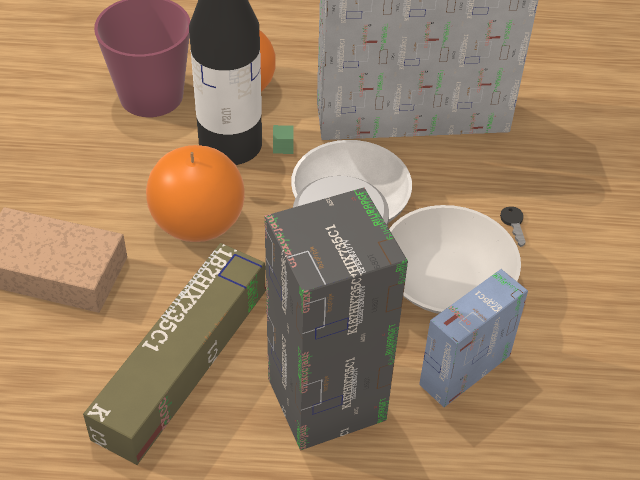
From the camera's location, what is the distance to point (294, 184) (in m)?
0.956

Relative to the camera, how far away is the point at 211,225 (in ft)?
2.970

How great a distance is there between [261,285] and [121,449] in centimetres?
18.2

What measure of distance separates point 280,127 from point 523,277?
0.266 metres

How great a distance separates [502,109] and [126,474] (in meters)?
0.486

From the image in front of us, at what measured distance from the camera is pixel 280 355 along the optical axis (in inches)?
30.94

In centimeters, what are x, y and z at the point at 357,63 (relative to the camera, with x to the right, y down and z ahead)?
(3.3, -15.7, 96.4)

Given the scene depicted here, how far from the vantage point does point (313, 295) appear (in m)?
0.674

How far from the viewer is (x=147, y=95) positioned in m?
1.020

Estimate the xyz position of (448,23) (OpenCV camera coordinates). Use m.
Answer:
(0.111, -0.187, 0.938)

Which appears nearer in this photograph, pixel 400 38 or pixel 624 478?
pixel 624 478

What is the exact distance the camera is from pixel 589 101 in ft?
3.536

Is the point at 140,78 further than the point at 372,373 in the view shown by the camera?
Yes

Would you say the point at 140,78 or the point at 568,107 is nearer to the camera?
the point at 140,78

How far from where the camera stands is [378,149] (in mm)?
990

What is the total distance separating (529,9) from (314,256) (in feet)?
1.221

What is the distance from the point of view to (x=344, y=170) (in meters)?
0.998
